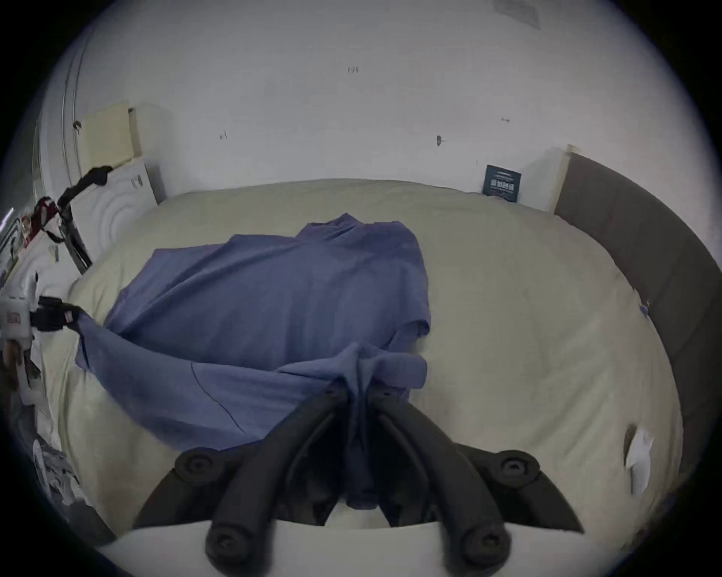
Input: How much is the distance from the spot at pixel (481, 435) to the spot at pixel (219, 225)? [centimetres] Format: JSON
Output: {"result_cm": 66.7}
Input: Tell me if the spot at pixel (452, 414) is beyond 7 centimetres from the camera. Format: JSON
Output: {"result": true}
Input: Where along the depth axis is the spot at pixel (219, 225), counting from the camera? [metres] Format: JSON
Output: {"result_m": 0.474}
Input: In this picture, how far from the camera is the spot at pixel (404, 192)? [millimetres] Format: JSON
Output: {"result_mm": 635}
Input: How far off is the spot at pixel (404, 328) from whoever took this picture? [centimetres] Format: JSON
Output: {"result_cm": 23.2}
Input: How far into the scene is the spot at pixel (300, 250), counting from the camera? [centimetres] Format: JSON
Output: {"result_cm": 33.8}
